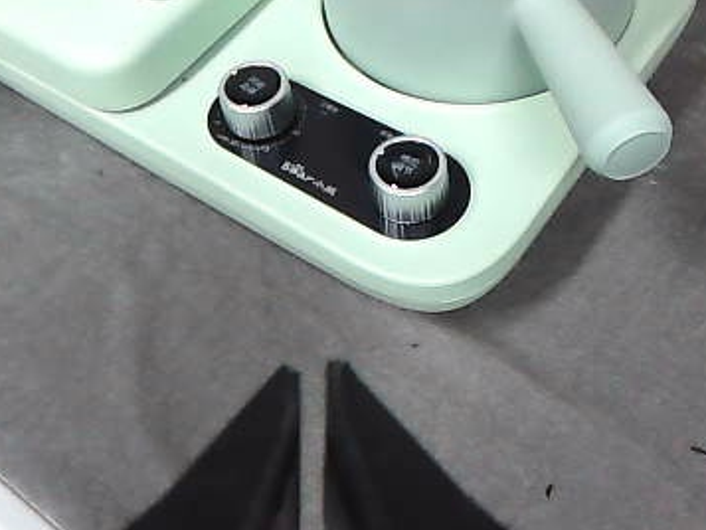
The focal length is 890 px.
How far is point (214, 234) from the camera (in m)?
0.451
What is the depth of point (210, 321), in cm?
42.2
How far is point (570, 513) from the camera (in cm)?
34.9
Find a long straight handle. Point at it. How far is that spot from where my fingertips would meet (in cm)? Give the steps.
Where the fingertips would meet: at (315, 395), depth ≈ 12.3 cm
Long straight handle: at (619, 125), depth ≈ 30.9 cm
Forward = object depth - fingertip depth = 30.9 - 12.3 = 18.6 cm
Right of the fingertips ≈ 10.7 cm
Down from the fingertips ≈ -4.9 cm
Straight-line distance = √(forward² + right² + down²) = √(18.6² + 10.7² + (-4.9)²) = 22.0 cm
